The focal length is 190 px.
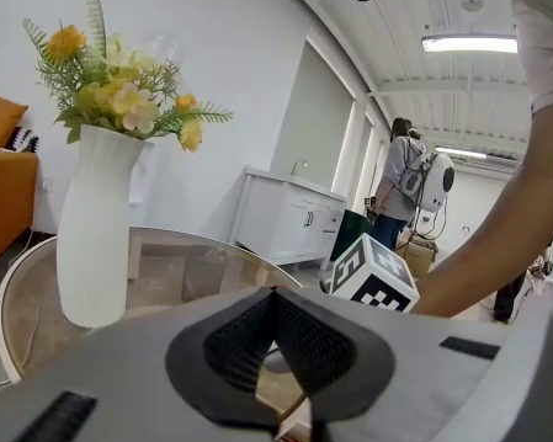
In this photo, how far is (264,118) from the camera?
1.491 m

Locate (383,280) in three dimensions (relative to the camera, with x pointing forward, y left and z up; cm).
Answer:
(14.6, -9.0, -5.2)

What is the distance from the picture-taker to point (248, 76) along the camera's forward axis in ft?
4.076

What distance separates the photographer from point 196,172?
1.253 meters

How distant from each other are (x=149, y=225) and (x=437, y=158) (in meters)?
2.171

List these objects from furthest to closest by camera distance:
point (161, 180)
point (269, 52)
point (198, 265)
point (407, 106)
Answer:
point (407, 106) → point (269, 52) → point (161, 180) → point (198, 265)

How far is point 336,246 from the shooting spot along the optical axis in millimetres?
2313

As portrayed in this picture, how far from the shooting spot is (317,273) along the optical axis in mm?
1842

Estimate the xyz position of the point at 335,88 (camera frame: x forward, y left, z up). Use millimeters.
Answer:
(2204, -880, 1899)

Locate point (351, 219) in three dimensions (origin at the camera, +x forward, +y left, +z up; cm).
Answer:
(211.8, -88.3, 0.0)

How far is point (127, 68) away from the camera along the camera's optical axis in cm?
11.5

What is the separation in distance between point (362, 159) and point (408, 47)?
217.4 centimetres

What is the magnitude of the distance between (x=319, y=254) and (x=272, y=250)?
67.6 cm

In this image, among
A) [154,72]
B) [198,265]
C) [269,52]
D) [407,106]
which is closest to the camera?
[154,72]

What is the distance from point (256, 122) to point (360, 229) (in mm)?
1652

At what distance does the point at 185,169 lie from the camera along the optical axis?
1189 millimetres

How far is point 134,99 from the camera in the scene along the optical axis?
0.416ft

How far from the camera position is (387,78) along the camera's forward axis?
2.219 m

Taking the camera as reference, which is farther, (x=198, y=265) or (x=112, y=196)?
(x=198, y=265)

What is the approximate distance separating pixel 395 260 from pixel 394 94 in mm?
3489

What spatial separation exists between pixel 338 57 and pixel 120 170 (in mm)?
2922

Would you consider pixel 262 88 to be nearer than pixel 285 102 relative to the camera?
Yes
